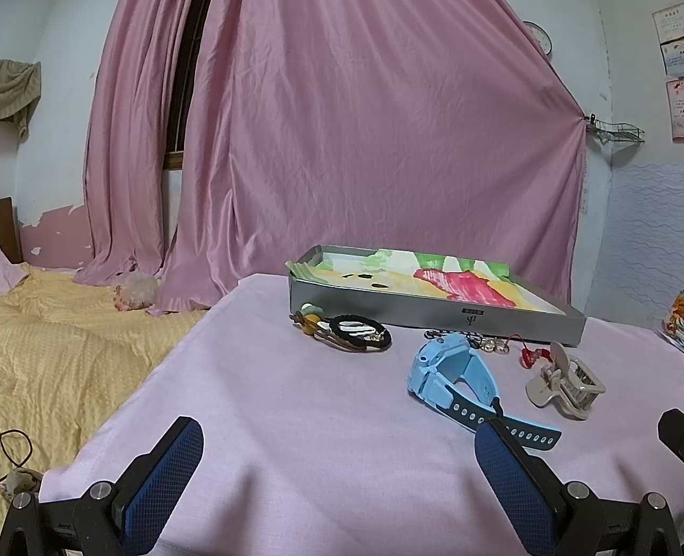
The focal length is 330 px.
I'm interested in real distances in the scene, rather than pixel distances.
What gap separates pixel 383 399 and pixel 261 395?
0.264ft

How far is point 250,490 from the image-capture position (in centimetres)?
12.3

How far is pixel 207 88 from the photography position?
1.001 meters

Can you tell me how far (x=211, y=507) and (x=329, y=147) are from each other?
1128 mm

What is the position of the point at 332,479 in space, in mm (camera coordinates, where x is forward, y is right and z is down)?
(136, -5, 96)

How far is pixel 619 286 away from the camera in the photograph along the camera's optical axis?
106.0 centimetres

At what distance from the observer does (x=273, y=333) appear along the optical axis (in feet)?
0.930

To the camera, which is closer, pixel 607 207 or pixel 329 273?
pixel 329 273

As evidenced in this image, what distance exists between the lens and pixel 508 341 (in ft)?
1.041

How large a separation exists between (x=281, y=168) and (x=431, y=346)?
3.293ft

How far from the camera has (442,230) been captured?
1145mm

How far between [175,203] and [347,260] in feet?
3.672

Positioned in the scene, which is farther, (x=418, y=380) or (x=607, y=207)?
(x=607, y=207)

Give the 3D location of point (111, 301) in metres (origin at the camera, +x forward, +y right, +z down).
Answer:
(1.089, -0.926, 0.058)

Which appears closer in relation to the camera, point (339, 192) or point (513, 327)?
point (513, 327)

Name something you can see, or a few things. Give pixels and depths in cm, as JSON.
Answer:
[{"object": "shallow grey tin tray", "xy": [430, 316], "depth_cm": 31.1}]

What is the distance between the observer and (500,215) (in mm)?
1125

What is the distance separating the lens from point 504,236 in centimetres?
112.6
